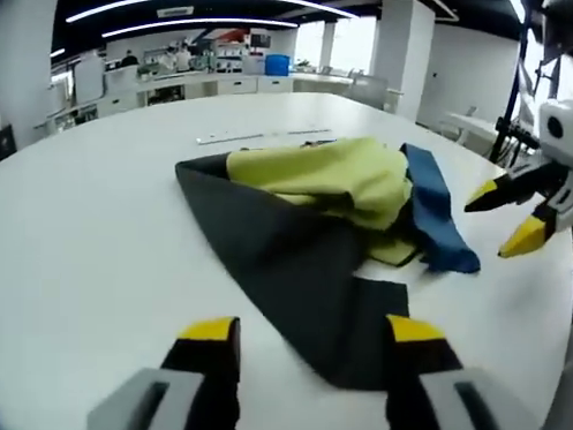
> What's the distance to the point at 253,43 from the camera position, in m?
Somewhere near 4.366m.
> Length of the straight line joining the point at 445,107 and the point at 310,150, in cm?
I'd say 526.8cm.
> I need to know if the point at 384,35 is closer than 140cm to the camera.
No.
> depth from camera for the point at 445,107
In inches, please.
I'd estimate 151.6in.
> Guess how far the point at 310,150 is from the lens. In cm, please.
Looks like 26.1cm.
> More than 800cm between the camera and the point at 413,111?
No.
